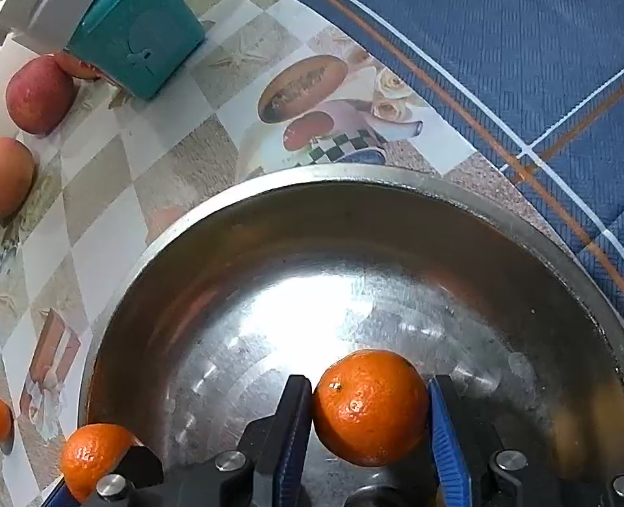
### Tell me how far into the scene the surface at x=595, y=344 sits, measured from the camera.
Approx. 0.096 metres.

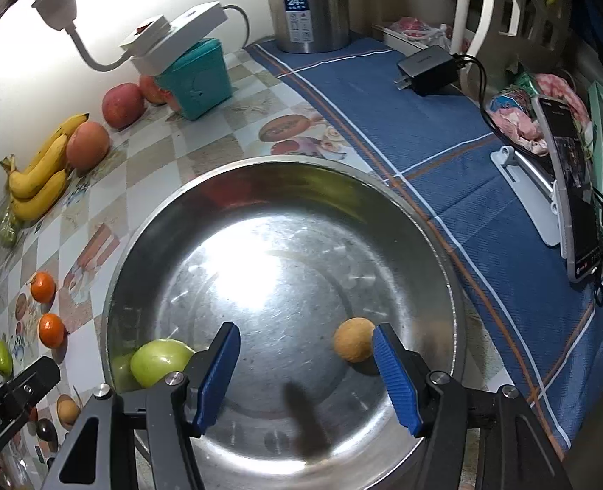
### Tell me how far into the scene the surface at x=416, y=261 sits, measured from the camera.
Approx. 0.149 metres.

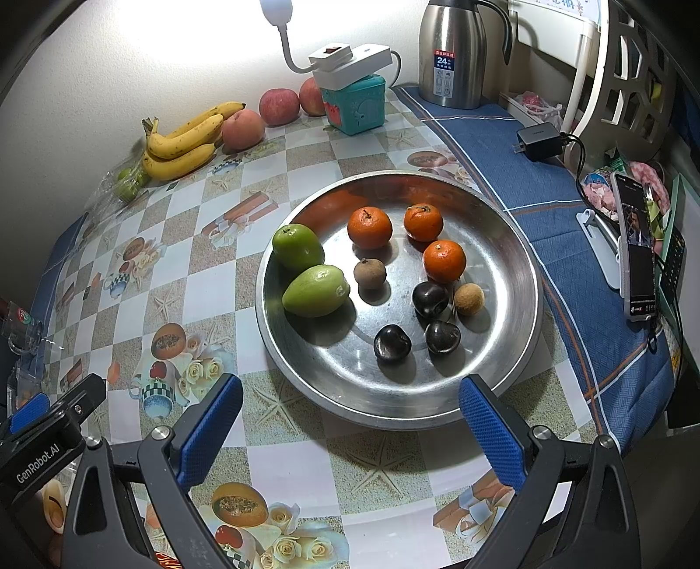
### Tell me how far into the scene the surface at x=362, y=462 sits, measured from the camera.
Approx. 0.169 metres.

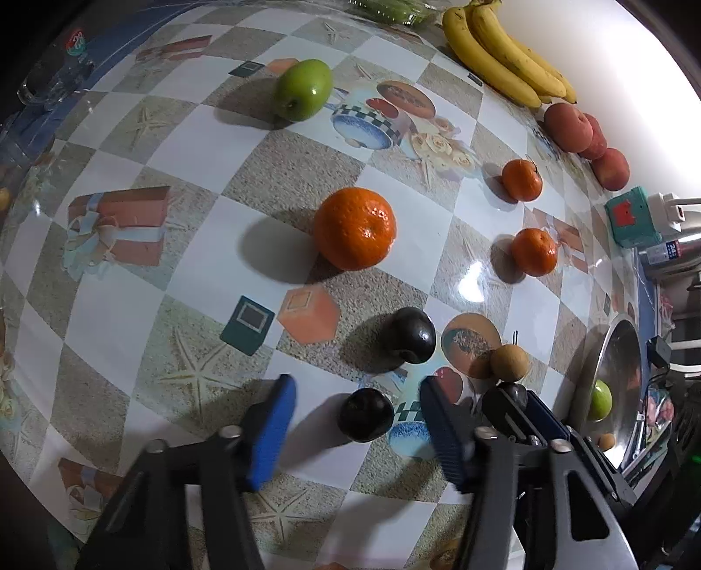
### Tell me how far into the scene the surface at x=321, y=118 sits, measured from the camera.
Approx. 0.149 metres.

